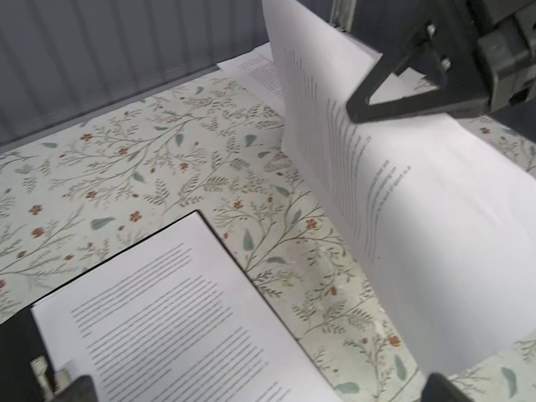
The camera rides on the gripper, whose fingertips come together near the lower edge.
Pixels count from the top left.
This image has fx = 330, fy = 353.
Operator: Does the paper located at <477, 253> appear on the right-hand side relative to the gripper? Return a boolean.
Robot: True
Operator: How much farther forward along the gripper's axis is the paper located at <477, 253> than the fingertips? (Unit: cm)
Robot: 8.7 centimeters.
